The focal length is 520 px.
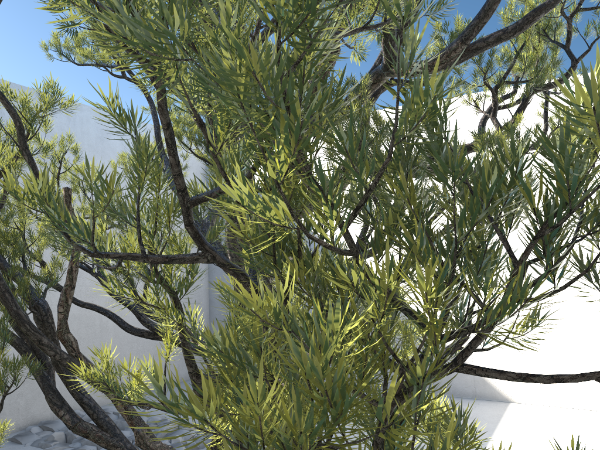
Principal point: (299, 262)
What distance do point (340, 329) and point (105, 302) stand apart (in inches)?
193

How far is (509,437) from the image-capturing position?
3639mm

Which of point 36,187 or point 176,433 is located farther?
point 176,433

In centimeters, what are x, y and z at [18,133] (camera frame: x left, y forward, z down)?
(58, 106, -26)

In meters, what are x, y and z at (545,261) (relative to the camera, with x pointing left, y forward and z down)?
(-0.15, 0.32, 0.00)

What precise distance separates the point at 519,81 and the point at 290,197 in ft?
5.34

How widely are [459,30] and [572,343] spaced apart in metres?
3.45

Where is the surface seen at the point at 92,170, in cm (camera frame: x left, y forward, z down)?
(16, 40, -7)

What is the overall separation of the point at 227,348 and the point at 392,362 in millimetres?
110

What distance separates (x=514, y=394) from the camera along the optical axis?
14.8 ft

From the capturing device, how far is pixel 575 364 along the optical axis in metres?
4.28

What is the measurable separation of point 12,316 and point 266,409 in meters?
0.97

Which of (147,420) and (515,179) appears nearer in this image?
(515,179)

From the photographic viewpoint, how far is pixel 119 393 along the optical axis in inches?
26.6

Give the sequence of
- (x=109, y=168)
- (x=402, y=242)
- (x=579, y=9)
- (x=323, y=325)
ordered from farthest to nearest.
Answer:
(x=109, y=168)
(x=579, y=9)
(x=402, y=242)
(x=323, y=325)

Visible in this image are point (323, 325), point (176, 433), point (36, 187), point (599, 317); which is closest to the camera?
point (323, 325)

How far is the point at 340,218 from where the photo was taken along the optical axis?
1.03 ft

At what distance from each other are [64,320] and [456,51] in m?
1.12

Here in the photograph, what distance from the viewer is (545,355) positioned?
4.40 metres

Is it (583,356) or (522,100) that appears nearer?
(522,100)

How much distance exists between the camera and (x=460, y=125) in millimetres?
4719

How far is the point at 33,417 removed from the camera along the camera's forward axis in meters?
4.18

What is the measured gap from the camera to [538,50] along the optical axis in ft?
6.01
